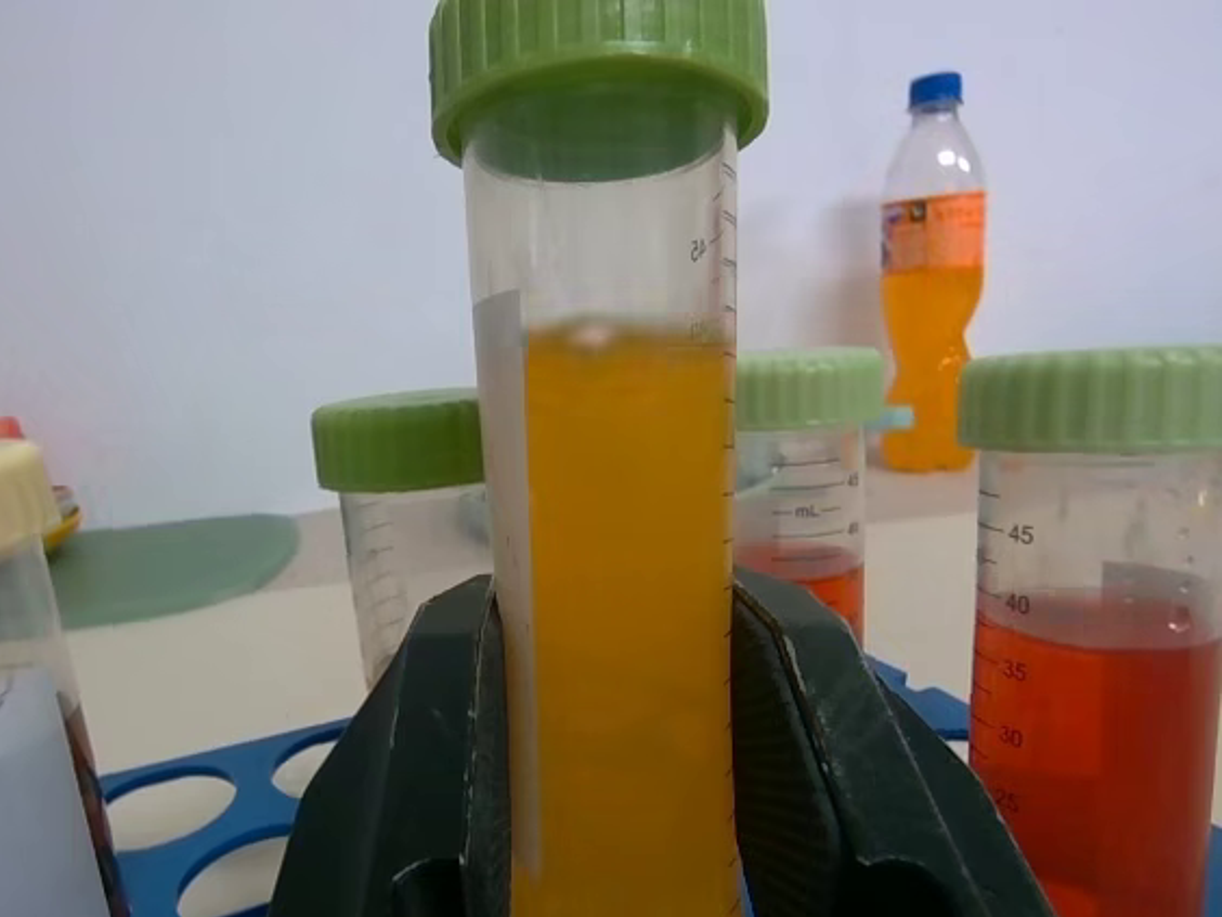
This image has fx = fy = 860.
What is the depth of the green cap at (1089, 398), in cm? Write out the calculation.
Physical span ≈ 1.2 cm
Endpoints: (1088, 351), (1091, 451)
Span in the image = sqrt((1091 - 1088)^2 + (451 - 351)^2) = 100 px
Depth = focal length * physical span / span in the image = 860 * 1.2 / 100 = 10.3 cm
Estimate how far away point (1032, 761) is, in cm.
11.3
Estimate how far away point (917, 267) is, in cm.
53.6
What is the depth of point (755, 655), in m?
0.08
